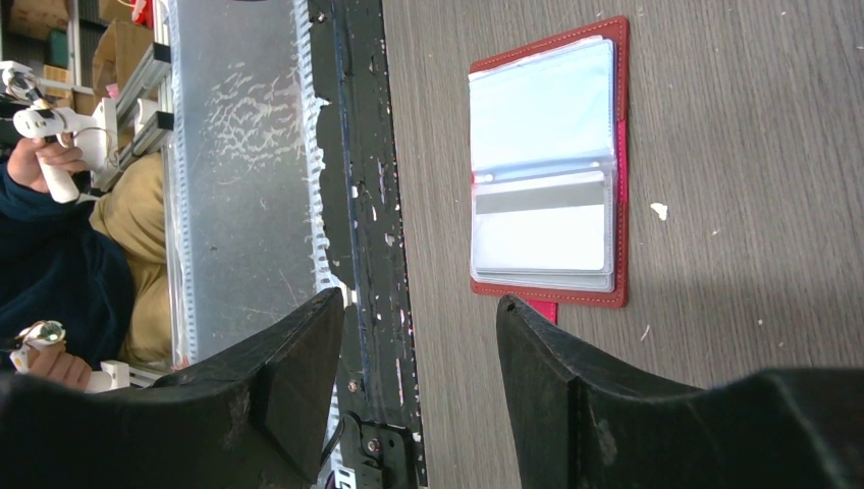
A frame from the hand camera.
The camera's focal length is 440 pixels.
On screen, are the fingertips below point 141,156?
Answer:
yes
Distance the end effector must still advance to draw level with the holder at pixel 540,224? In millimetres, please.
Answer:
96 millimetres
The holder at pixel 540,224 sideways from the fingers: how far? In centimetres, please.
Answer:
7.0 centimetres right
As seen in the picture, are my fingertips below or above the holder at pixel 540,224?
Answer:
below
